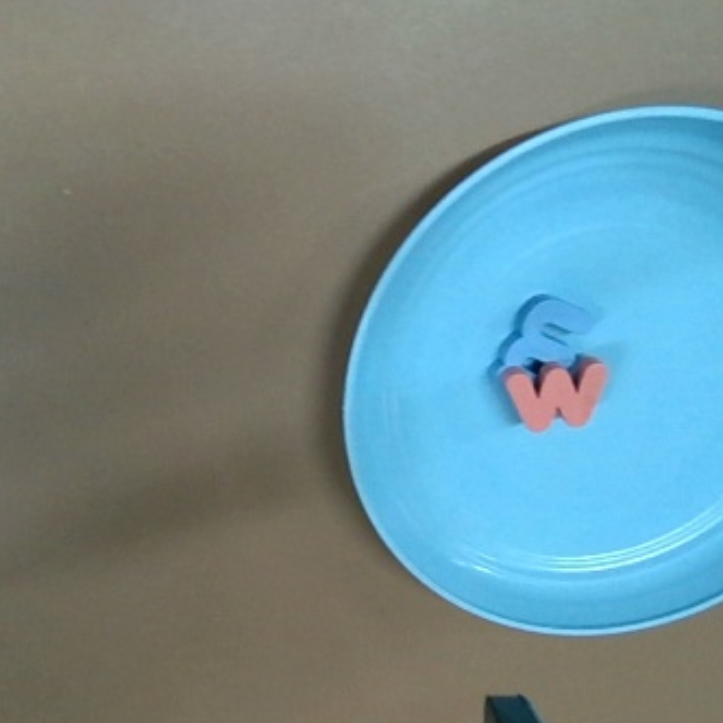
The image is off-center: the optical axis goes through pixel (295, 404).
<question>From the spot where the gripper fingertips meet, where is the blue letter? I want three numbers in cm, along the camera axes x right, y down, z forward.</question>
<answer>(10.1, -8.7, 14.1)</answer>
